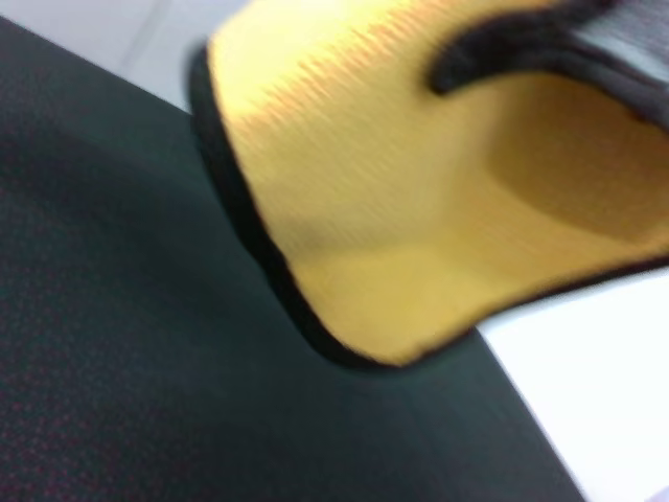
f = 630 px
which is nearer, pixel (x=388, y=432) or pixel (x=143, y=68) Pixel (x=388, y=432).
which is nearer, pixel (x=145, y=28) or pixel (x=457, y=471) Pixel (x=457, y=471).
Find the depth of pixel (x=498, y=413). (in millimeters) Estimated at 511mm.
